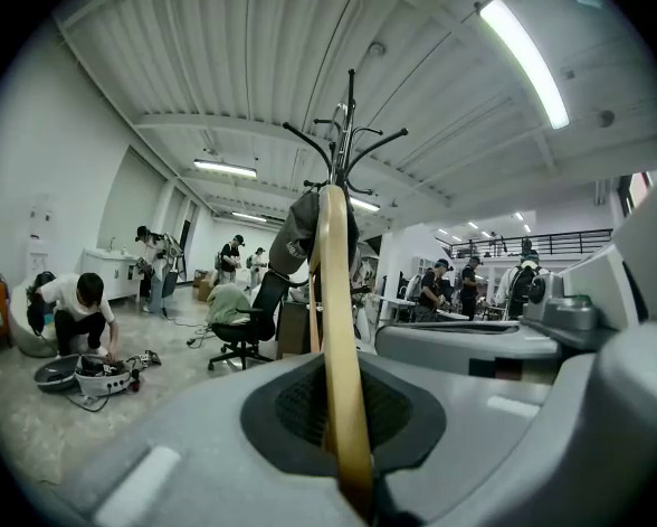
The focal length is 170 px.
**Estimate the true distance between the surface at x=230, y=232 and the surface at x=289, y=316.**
14.5 feet

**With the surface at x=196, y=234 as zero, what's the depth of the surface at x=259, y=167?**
-4.7 feet

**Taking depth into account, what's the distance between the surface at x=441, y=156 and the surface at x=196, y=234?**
20.3 feet

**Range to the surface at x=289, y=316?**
5.5 feet

